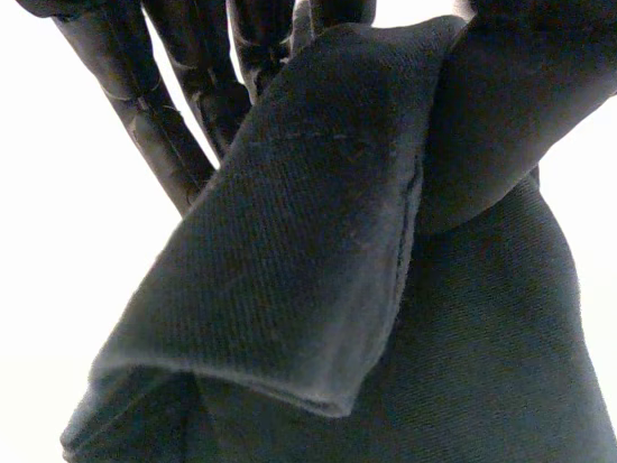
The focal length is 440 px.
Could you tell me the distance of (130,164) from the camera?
0.64 m

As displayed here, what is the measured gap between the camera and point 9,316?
53.1 cm

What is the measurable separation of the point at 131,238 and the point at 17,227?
0.13 meters

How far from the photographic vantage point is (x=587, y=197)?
18.44 inches

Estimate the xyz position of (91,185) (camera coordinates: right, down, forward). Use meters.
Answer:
(-0.292, -0.062, 0.602)

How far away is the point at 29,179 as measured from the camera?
1.844 ft

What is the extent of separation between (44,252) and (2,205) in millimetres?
72

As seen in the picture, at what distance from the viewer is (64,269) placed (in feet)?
1.87

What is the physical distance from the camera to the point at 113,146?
626 mm

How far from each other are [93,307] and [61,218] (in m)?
0.12

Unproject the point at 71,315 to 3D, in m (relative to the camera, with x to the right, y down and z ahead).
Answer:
(-0.301, 0.107, 0.566)

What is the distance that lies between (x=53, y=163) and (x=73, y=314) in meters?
0.20

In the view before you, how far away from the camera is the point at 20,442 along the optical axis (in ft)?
1.70

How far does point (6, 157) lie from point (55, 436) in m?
0.35

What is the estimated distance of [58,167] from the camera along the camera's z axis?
583 mm

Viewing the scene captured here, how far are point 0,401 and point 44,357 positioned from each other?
0.201 feet

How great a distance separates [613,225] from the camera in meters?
0.41

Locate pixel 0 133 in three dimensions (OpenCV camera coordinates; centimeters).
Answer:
(-37.9, -12.0, 55.3)
